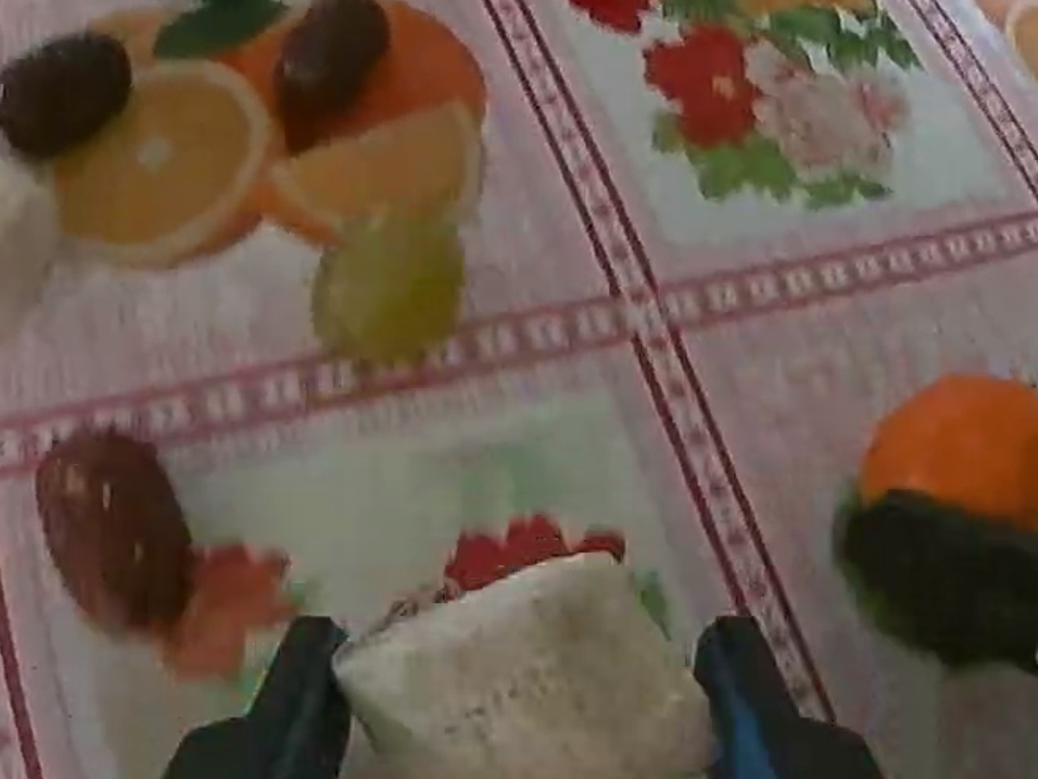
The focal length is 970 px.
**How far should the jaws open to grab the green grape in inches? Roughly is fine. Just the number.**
1

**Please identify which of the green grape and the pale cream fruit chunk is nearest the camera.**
pale cream fruit chunk

